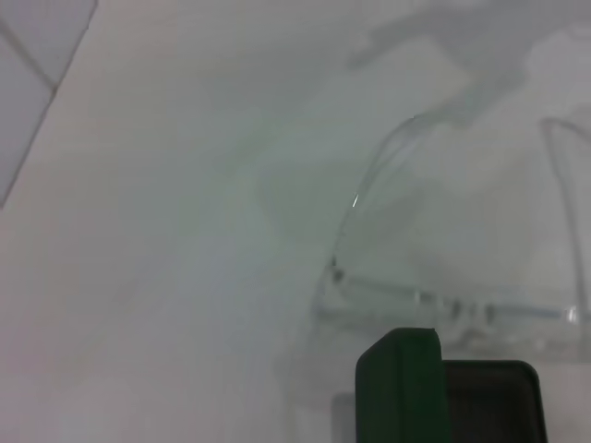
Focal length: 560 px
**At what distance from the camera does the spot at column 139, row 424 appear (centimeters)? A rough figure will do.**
In camera coordinates, the spot at column 139, row 424 has a depth of 32cm.

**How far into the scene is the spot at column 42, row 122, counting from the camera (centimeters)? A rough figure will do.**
The spot at column 42, row 122 is at a depth of 44cm.

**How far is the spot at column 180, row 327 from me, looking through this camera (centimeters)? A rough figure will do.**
In this image, the depth of the spot at column 180, row 327 is roughly 34cm.

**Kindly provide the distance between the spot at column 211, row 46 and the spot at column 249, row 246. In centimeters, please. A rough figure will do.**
Measured point to point, the spot at column 211, row 46 and the spot at column 249, row 246 are 18cm apart.

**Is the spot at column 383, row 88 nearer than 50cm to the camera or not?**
Yes.

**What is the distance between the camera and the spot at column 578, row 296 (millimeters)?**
The camera sees the spot at column 578, row 296 at a depth of 293mm.

